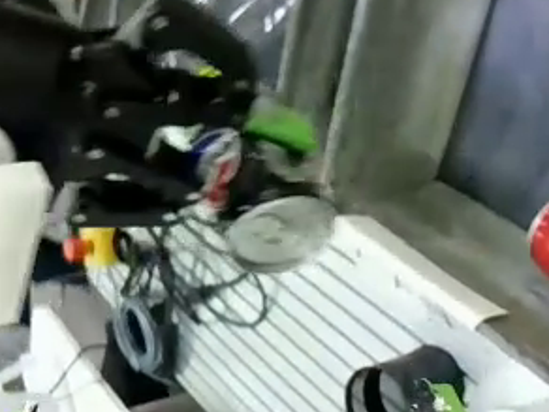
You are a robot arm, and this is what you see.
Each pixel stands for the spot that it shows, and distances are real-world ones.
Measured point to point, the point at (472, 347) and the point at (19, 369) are 92cm apart.
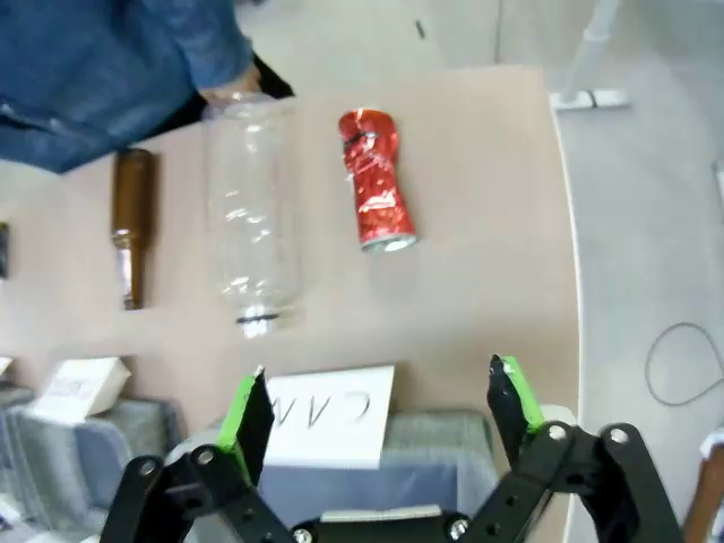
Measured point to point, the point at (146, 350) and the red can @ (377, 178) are 32cm apart.
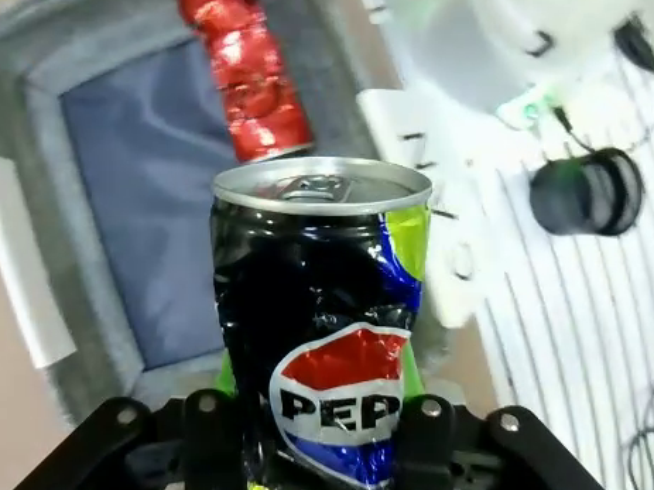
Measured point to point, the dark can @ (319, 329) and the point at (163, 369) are 27cm apart.
